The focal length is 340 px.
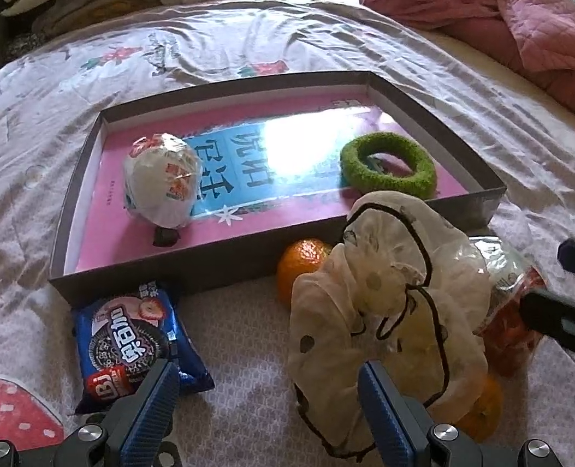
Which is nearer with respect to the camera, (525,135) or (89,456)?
(89,456)

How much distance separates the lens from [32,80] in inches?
18.48

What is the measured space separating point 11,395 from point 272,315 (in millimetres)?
161

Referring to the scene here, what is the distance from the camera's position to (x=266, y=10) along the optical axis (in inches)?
26.55

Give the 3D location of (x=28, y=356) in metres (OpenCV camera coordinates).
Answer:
(-0.154, 0.068, 0.147)

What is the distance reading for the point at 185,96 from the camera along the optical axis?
12.69 inches

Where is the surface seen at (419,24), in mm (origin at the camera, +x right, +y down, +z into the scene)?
(336, -546, 695)

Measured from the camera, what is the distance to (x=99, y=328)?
0.14 meters

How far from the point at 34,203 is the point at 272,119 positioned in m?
0.24

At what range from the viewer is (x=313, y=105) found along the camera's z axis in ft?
1.12

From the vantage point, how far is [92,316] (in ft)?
0.48

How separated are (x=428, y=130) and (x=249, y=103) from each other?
0.18 meters

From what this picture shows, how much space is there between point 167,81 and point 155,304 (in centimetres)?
35.3

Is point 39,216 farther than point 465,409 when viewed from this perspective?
Yes

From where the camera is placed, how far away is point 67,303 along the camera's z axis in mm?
176

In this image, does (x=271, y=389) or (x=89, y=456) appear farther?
(x=271, y=389)

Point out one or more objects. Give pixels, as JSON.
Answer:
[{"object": "rumpled pink quilt", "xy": [550, 24]}]

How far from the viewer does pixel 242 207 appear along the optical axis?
228 millimetres
